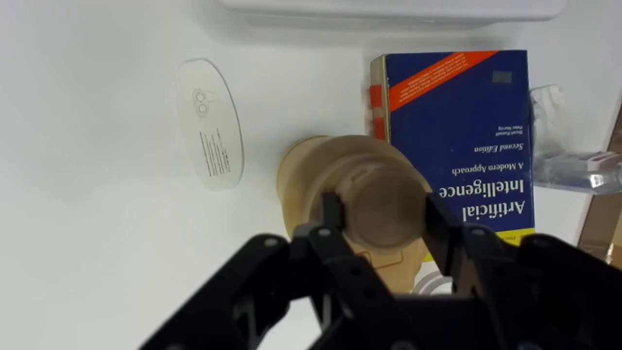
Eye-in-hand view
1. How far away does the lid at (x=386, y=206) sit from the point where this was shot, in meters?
Approximately 0.159m.
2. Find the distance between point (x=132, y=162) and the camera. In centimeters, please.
Roughly 40.4cm.
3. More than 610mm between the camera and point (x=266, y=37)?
No.
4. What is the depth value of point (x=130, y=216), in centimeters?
It's about 41.0cm away.
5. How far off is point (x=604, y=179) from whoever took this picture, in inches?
Maybe 15.1in.
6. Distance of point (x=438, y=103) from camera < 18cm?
No.
